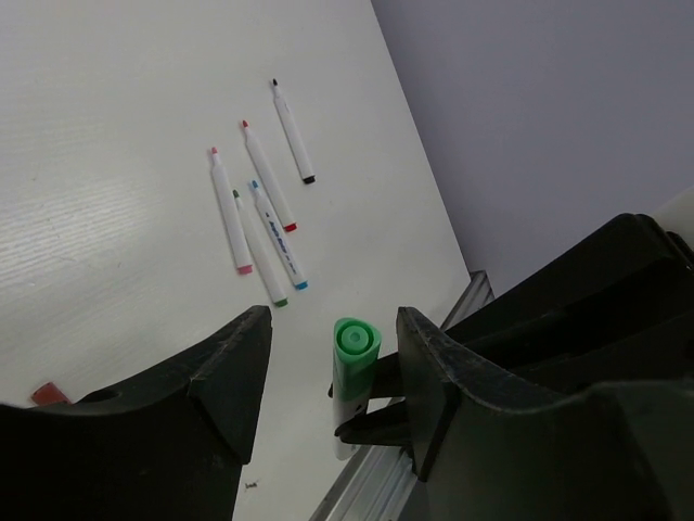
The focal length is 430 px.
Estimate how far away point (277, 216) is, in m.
0.41
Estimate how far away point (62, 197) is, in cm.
26.6
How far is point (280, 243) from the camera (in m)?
0.40
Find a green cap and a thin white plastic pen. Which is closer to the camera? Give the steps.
Green cap: at (355, 337), depth ≈ 10.9 cm
Thin white plastic pen: at (295, 140), depth ≈ 44.0 cm
Compare the depths: 10.9 < 44.0
Closer: green cap
